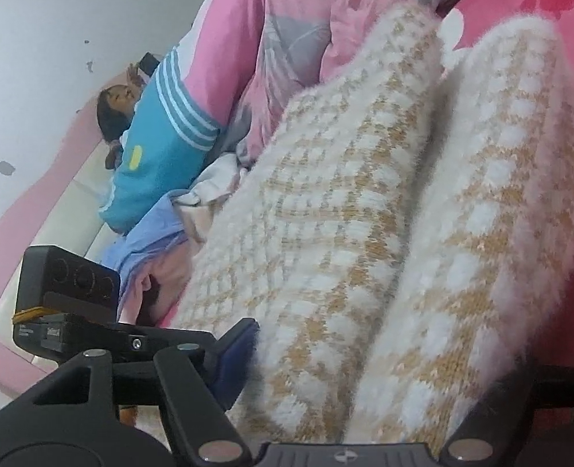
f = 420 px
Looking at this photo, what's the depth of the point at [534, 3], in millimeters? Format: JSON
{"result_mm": 288}
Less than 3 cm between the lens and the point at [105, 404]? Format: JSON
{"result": false}
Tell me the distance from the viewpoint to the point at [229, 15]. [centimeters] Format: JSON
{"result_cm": 75.5}
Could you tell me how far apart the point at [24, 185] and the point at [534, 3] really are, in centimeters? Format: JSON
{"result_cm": 163.7}
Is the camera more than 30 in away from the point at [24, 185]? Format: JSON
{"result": true}
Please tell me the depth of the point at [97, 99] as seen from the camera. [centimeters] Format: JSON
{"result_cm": 147.9}
